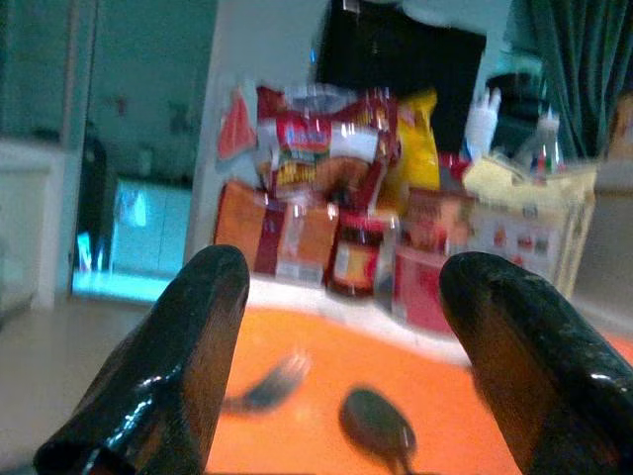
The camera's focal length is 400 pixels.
[request] Estimate depth: pixel 348,142.
[reply] roughly 544mm
[request] Find the depth of the fork.
[reply] roughly 262mm
